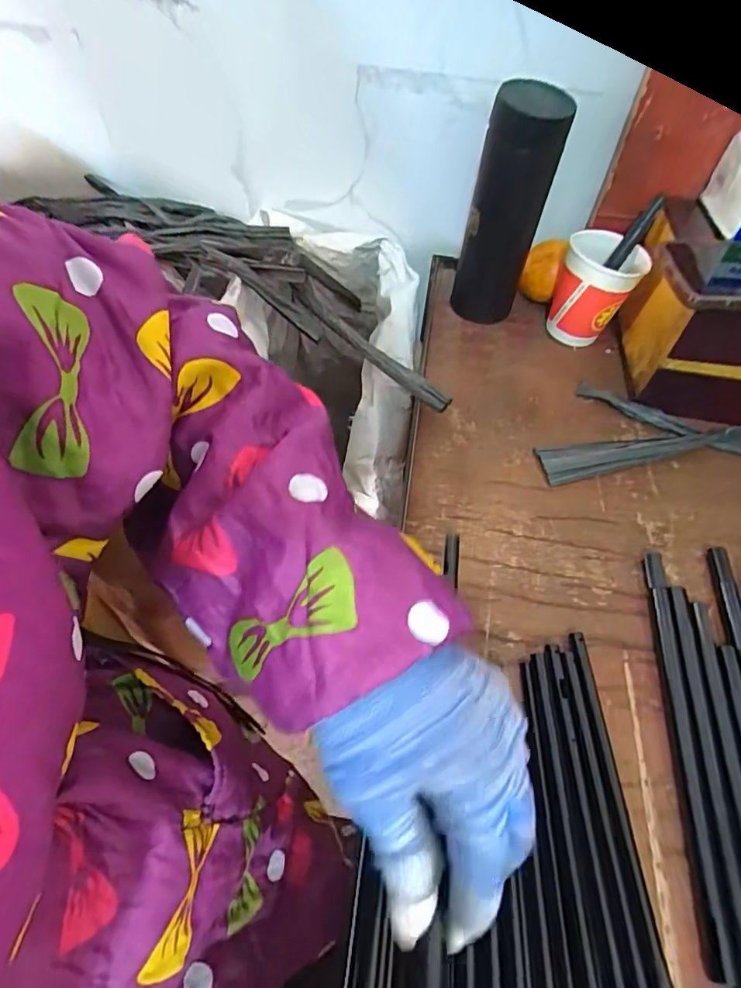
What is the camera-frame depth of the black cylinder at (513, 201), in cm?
47.2
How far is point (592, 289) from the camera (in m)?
0.474
